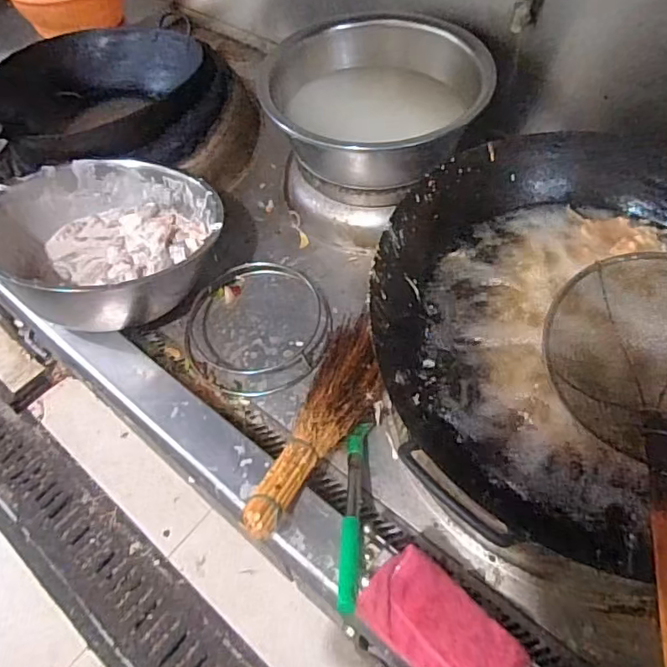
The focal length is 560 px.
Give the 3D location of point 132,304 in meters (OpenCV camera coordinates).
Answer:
(-0.337, -0.053, 0.928)

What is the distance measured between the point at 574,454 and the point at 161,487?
1.29 m

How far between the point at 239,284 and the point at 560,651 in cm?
73.1

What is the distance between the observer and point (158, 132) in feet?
3.49

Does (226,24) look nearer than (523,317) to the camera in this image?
No

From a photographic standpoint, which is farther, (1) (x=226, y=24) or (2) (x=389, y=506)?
(1) (x=226, y=24)

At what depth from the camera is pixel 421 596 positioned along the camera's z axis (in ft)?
2.12

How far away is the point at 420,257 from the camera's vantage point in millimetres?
796

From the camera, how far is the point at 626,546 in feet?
1.96

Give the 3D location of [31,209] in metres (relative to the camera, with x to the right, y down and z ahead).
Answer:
(-0.569, -0.237, 1.023)

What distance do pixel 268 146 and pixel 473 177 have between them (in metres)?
0.61

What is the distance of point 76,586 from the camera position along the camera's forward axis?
4.971ft

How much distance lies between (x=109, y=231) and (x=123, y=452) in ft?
2.83

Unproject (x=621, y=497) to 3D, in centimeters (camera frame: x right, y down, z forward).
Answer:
(30.6, 17.2, 62.5)

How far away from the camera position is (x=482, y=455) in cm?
65.3

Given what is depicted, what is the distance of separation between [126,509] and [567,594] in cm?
125.5

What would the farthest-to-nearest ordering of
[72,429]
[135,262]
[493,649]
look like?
1. [72,429]
2. [135,262]
3. [493,649]

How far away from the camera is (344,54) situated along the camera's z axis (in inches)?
40.94

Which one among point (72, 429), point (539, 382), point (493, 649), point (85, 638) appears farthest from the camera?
point (72, 429)

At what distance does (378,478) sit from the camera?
2.791 feet

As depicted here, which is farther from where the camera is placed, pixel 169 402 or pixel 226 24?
pixel 226 24

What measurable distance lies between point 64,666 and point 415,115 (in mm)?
1524

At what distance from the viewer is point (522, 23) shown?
95.8 centimetres
